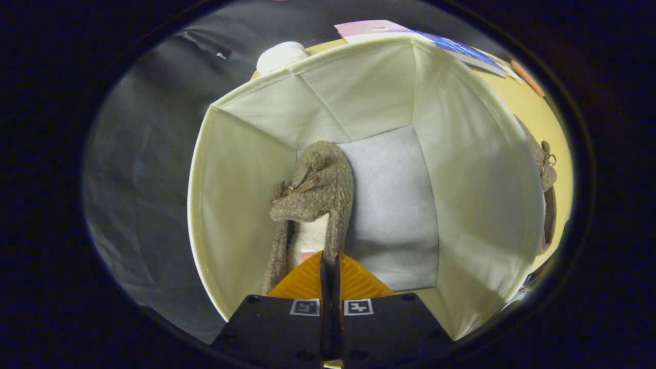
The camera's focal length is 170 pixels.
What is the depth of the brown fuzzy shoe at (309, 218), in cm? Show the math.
Actual size ≈ 7.1 cm
Edges: (271, 215), (348, 223)
Size in pixels = √((348 − 271)² + (223 − 215)²) = 77 px
Distance = focal length × actual size / size in pixels = 170 × 7.1 / 77 = 15.7 cm
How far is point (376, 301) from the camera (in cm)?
6.2
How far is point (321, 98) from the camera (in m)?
0.123
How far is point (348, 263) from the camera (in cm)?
11.9
